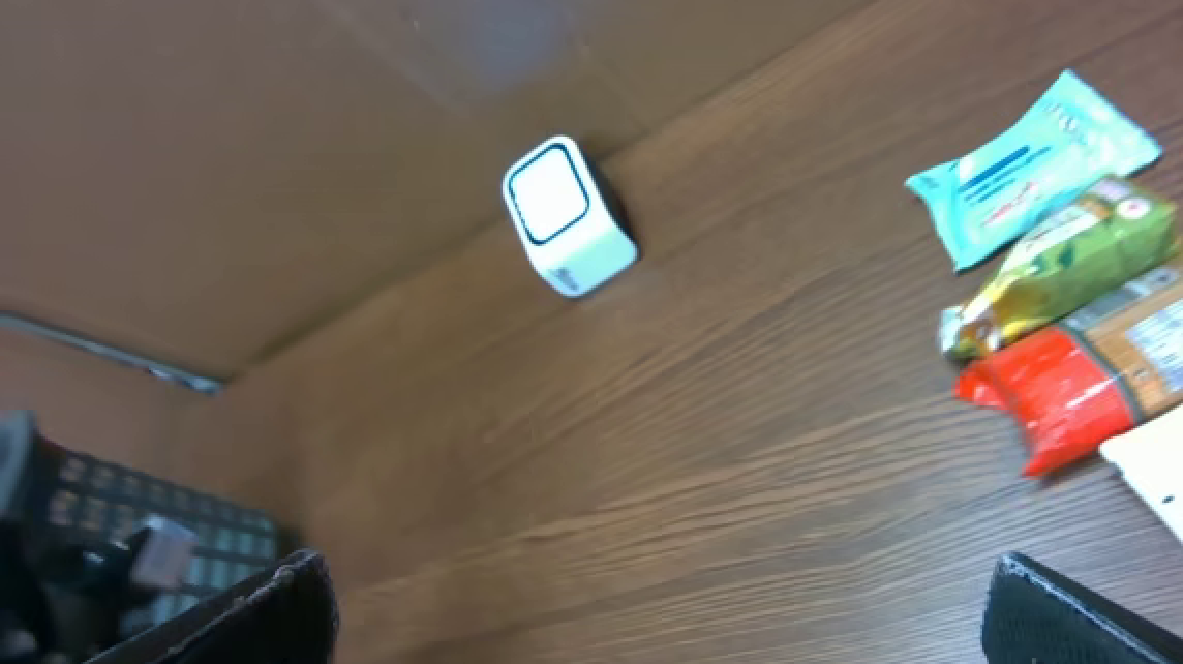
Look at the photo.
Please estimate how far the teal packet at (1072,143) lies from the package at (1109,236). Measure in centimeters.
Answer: The real-world distance between the teal packet at (1072,143) and the package at (1109,236) is approximately 9.4 cm.
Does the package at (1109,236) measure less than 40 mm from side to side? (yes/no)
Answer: No
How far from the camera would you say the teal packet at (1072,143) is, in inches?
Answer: The teal packet at (1072,143) sits 17.1 in from the camera.
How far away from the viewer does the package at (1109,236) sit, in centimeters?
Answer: The package at (1109,236) lies at roughly 37.4 cm from the camera.
